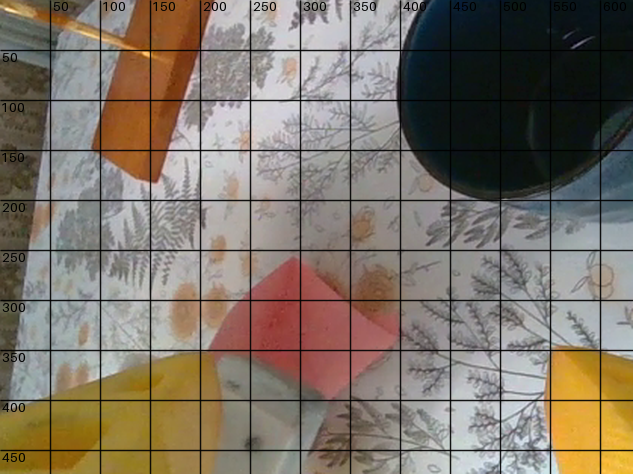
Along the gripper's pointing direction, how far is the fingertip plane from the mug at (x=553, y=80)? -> 17.0 cm
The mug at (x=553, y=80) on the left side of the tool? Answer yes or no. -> no
